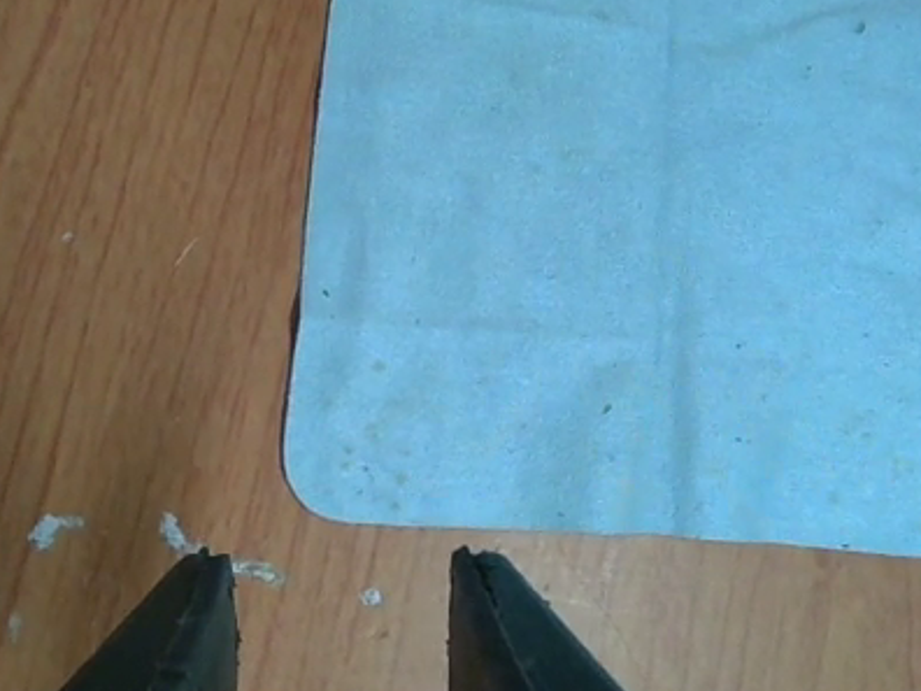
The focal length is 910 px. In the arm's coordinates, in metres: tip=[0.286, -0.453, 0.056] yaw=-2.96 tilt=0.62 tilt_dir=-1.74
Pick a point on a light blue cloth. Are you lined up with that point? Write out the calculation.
Light blue cloth: at (659, 245)
Spot straight below the gripper: (274, 551)
Offset right in the image ≈ 0.067 m
Offset up in the image ≈ 0.049 m
Image right, in the arm's axes = (cos(yaw), sin(yaw)) = (cos(-2.96), sin(-2.96)) = (-0.984, -0.181)
Image up, in the arm's axes = (-sin(yaw), cos(yaw)) = (0.181, -0.984)
Move = offset right · image right + offset up · image up = 0.067 · (-0.984, -0.181) + 0.049 · (0.181, -0.984) = (-0.057, -0.060) m
Target = tip + move = (0.286, -0.453) + (-0.057, -0.060) = (0.229, -0.513) m
Length of the move = √((-0.057)² + (-0.060)²) = 0.083 m
Lined up (within 0.02 m)? 0.083 ≥ 0.02, so no
